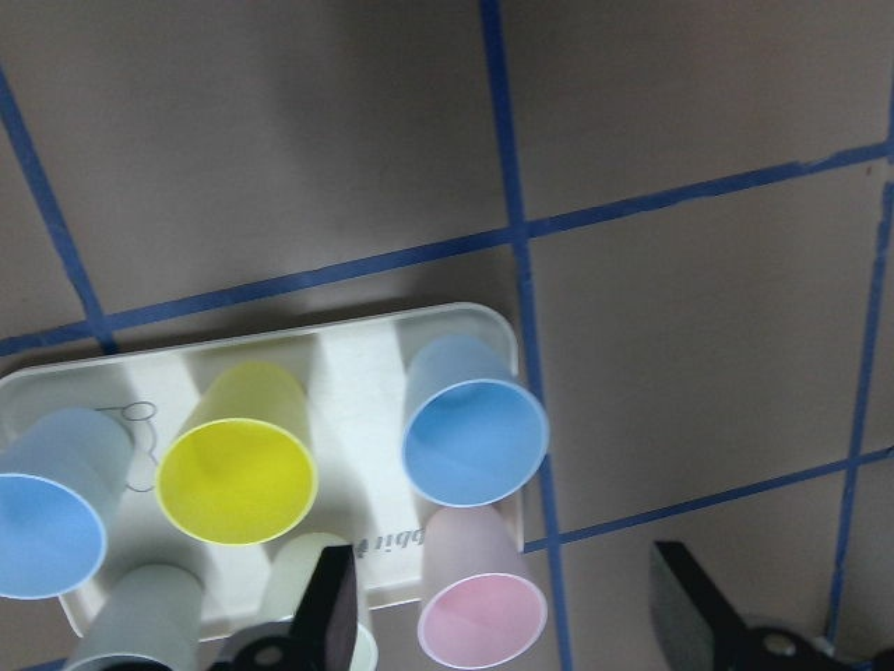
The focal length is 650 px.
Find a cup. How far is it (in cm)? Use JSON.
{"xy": [238, 474], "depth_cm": 34.1}
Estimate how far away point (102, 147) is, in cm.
31.9
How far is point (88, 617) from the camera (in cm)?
42.5
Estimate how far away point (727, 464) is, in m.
0.477
